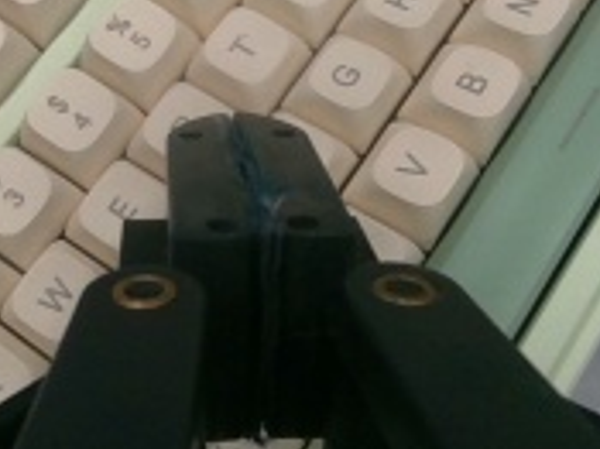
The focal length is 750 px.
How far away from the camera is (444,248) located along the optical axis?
0.128 m

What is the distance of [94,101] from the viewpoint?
0.430 feet

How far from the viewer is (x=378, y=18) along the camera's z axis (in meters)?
0.139

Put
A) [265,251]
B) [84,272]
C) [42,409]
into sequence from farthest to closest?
[84,272], [265,251], [42,409]

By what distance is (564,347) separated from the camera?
0.127 m

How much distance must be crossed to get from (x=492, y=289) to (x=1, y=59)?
0.317 ft

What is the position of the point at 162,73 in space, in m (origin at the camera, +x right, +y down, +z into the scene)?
(-0.026, -0.028, 0.136)

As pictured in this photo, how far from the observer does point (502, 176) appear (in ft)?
0.426

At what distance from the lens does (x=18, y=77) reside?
0.457ft

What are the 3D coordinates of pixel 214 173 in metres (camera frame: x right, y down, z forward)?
(-0.011, -0.007, 0.096)

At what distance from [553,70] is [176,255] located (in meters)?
0.090

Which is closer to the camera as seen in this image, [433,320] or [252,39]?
[433,320]

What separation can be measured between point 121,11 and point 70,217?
4.0 cm

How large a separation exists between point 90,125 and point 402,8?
61 millimetres

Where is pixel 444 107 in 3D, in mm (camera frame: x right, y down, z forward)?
(24, -20, 133)

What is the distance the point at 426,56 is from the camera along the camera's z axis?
0.141 m

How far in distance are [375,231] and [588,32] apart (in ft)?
0.178

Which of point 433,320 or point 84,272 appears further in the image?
point 84,272

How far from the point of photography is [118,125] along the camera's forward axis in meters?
0.132

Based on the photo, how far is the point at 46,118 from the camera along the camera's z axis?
12.9 cm

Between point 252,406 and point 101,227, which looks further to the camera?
point 101,227

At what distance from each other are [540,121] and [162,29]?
68 millimetres

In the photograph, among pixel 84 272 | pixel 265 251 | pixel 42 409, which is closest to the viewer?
pixel 42 409
